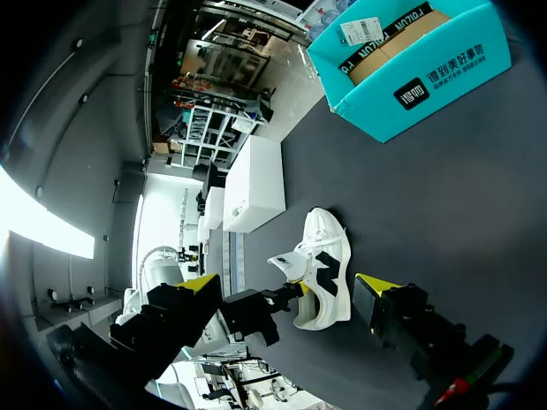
Operator: How far does the surface at (184, 169) sit from the surface at (421, 203) in centimeters? Leave out the unit.
Robot: 528.7
Operator: How far does the shoe seen at (327, 278) sit from the surface at (305, 75) in centimeters? Leave out the unit.
Robot: 282.3
Operator: How far does the shoebox seen at (407, 80) sit from the surface at (137, 236) in centimeters? Leave out the unit.
Robot: 514.7
Operator: How far does the surface at (397, 273) sit from the surface at (172, 90) in centimeters? Leave out the unit.
Robot: 358.0
Operator: The shoebox seen at (407, 80) is it farther from camera than the surface at (305, 75)? Yes or no?
Robot: No.
Operator: So is the shoe seen at (327, 278) further from the camera than 20 cm, would you say? Yes or no?
Robot: Yes.
Operator: Need to know if the surface at (137, 236) is further from the camera than the surface at (409, 103). Yes or no?
Robot: Yes.
